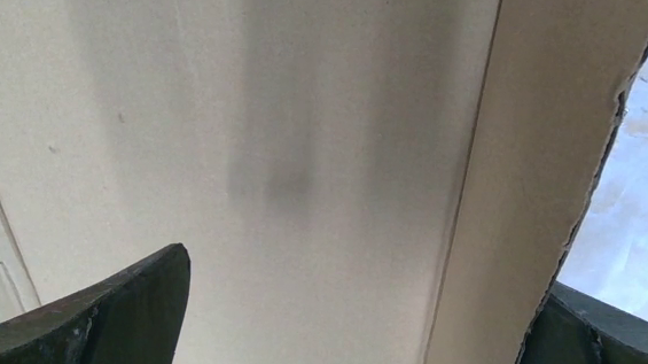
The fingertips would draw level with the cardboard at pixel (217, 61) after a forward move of 46 mm.
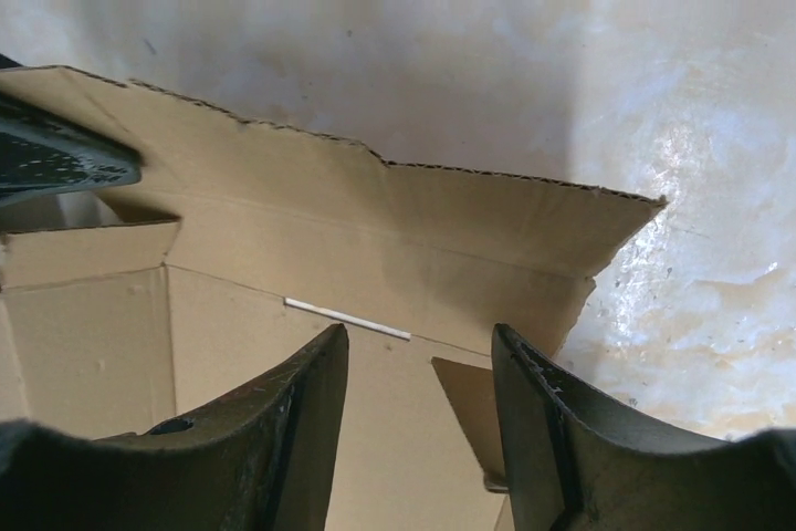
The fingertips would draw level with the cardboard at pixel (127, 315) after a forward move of 34 mm.
